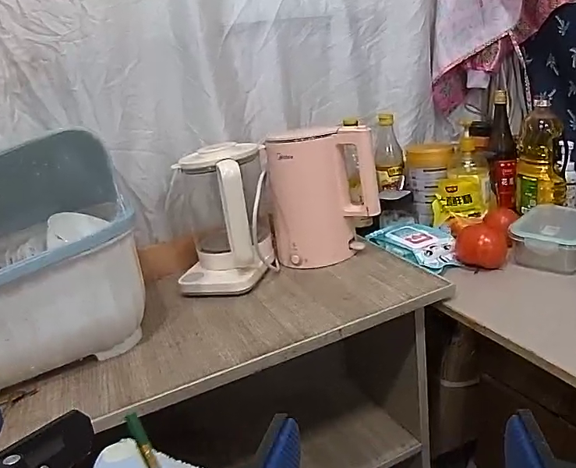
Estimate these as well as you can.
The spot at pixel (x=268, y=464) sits 0.09 m from the camera.
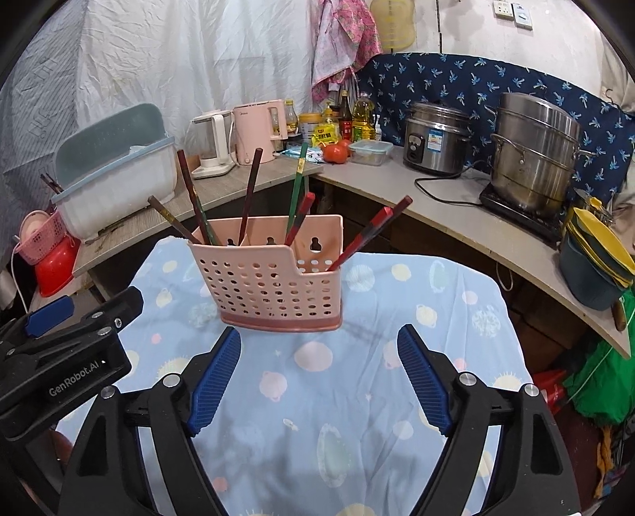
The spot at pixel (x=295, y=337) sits 0.33 m from the camera.
